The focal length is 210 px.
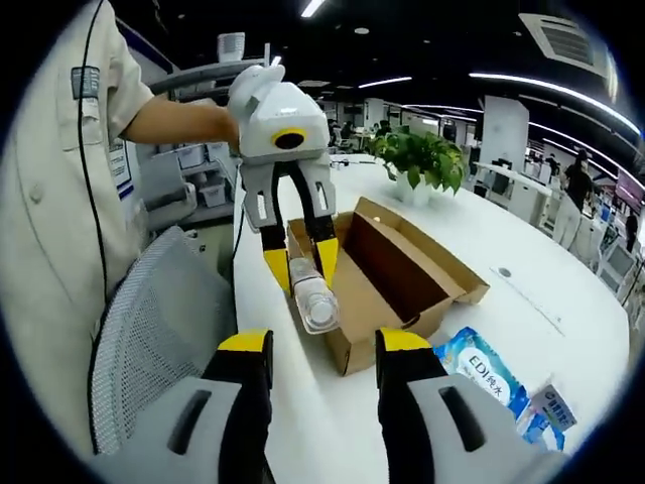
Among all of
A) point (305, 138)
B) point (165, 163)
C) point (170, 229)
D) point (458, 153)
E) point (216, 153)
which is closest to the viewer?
point (305, 138)

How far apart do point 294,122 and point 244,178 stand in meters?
0.074

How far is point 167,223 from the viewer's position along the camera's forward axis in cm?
156.4

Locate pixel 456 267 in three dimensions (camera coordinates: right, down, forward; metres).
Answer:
(0.270, 0.060, 0.370)

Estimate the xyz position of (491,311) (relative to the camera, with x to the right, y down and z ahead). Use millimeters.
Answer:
(326, 141, 299)

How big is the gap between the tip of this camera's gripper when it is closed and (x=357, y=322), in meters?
0.202

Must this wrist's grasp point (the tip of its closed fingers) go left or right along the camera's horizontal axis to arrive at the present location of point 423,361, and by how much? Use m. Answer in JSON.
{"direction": "right", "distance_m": 0.030}

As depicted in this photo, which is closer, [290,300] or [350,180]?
[290,300]

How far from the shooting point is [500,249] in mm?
477

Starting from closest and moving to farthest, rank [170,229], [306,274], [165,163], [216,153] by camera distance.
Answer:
1. [306,274]
2. [170,229]
3. [165,163]
4. [216,153]

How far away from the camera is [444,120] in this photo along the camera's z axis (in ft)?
15.962

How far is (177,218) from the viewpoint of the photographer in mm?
1591

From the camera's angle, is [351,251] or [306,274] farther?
[351,251]

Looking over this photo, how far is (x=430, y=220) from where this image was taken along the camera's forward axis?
2.077 feet

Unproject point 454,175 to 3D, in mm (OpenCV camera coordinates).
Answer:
(444, -212, 604)

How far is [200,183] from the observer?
2.415m

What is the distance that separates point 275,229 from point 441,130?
6.781 metres

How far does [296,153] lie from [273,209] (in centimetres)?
5.3

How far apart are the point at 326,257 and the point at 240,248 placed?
1.202 feet

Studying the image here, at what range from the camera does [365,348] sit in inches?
7.90

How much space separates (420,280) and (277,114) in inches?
11.02

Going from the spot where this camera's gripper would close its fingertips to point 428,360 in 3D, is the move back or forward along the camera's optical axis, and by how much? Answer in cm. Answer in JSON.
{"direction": "back", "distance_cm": 5.7}

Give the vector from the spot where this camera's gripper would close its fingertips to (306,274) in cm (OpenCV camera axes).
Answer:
(-2.6, -2.4, 5.3)

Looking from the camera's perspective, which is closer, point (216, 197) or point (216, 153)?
point (216, 153)

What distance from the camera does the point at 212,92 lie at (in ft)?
8.620

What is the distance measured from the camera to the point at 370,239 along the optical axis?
0.408 meters

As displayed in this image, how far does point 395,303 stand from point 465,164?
0.636 metres
